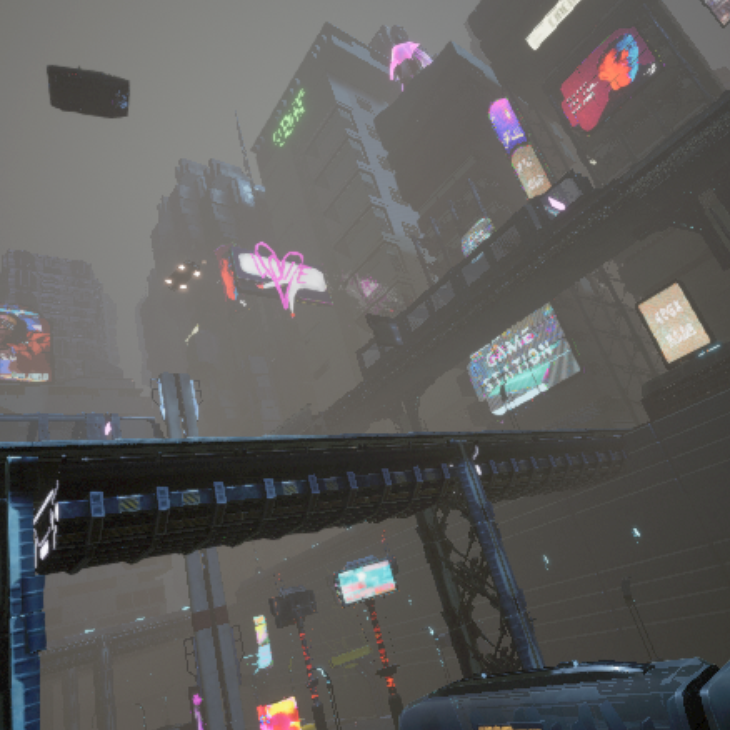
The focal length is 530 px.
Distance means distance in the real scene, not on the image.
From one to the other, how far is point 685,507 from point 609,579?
5559 millimetres

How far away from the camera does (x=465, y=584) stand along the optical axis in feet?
58.7

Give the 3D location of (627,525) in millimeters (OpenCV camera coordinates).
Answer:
(13523, 8281, 26609)

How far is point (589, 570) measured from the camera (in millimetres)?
27965

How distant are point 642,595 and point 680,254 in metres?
22.6

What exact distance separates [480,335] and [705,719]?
31.4 meters

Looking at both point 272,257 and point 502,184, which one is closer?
point 502,184

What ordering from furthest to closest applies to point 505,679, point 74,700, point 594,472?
point 74,700, point 594,472, point 505,679

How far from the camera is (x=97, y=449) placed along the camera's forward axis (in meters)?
11.5

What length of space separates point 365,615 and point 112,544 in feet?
114

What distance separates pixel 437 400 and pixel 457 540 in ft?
79.2

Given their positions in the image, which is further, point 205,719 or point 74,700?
point 74,700

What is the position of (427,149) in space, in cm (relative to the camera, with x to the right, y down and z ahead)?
(648, -2187, 5514)

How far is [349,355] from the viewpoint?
231 feet

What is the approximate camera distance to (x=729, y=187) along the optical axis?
27375 millimetres

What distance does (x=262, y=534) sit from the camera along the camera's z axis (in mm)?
14670

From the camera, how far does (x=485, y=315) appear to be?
119 ft

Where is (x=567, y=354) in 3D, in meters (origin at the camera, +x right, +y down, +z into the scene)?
(15.81, -0.79, 41.01)

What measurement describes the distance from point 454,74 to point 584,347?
3054cm

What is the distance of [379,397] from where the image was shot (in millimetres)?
45026

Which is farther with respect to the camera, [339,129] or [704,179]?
[339,129]

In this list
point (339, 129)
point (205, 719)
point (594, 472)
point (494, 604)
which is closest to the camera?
point (494, 604)

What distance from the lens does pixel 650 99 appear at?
1541 inches
